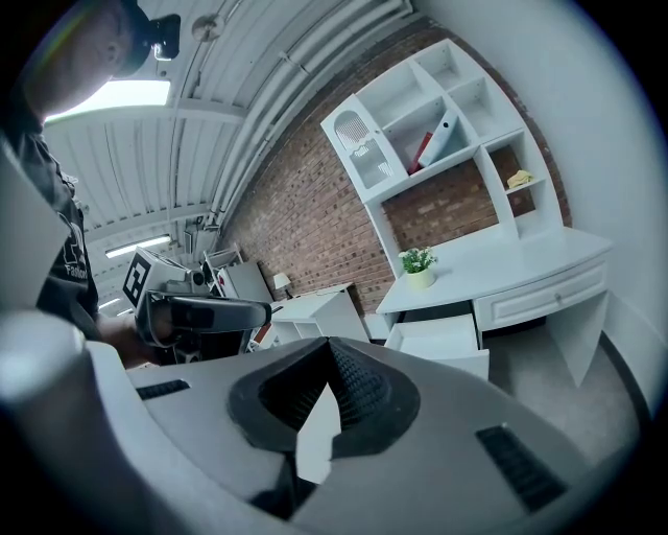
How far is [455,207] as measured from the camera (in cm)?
84.9

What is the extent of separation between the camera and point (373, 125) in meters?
0.708

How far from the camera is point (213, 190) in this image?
2261 mm

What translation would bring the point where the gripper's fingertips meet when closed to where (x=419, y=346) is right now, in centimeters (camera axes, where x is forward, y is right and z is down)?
(48.1, 39.2, 31.3)

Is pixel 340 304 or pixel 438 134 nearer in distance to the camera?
pixel 438 134

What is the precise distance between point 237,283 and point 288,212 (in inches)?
51.44

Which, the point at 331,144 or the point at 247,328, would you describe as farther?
the point at 331,144

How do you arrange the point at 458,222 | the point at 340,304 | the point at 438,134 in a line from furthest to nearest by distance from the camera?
1. the point at 340,304
2. the point at 458,222
3. the point at 438,134

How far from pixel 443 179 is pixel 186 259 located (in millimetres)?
5740

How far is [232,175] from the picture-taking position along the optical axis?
175.7 centimetres

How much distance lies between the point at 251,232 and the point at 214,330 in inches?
102.96

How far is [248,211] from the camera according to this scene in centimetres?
227.5

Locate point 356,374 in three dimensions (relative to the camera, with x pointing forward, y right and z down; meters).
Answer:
(0.075, 0.014, 0.061)

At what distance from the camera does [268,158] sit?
1.697 meters

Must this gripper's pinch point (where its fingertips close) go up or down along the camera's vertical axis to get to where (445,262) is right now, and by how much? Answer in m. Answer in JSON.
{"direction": "up", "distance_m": 0.051}

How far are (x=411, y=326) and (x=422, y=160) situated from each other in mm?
816

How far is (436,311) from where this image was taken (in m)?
0.687

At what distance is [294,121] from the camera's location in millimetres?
1331

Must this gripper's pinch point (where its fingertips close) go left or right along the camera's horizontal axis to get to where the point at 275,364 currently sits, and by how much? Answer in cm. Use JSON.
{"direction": "left", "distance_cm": 2.0}

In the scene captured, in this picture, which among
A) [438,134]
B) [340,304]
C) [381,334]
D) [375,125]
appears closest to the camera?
[438,134]

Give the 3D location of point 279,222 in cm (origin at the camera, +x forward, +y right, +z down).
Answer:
(190.7, -65.3, -51.1)

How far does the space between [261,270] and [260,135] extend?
1955 mm

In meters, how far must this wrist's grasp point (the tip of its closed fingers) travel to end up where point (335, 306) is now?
1.205

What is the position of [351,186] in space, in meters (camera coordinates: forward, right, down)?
(1.241, 0.171, -0.637)

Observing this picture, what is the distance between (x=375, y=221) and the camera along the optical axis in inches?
36.49

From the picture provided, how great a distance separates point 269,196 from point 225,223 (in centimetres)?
180.3

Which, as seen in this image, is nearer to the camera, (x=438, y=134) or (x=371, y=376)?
(x=371, y=376)
